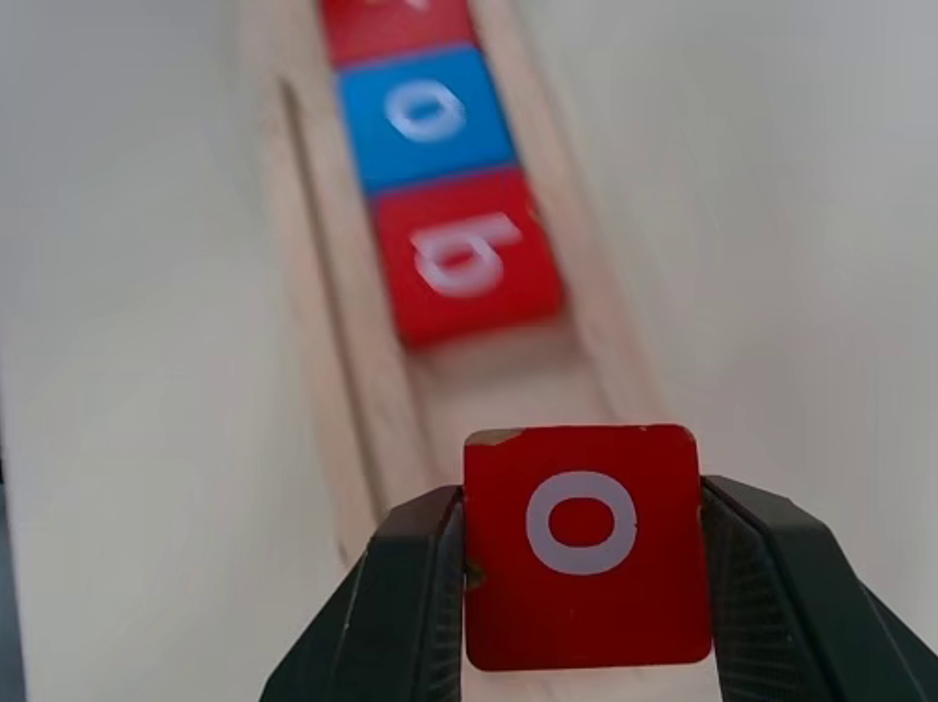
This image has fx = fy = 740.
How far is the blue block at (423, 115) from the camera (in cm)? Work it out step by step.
True span ≈ 3.3 cm
Opposite edges: (350, 133), (496, 99)
Span in the image = √((496 - 350)² + (133 - 99)²) = 150 px
Distance from the camera = focal length × true span / span in the image = 740 × 3.3 / 150 = 16.3 cm
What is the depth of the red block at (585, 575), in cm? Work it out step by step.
True span ≈ 3.1 cm
Opposite edges: (581, 428), (589, 666)
Span in the image = √((589 - 581)² + (666 - 428)²) = 238 px
Distance from the camera = focal length × true span / span in the image = 740 × 3.1 / 238 = 9.6 cm
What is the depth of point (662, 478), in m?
0.10
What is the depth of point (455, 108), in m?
0.16
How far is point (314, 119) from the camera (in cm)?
16.5
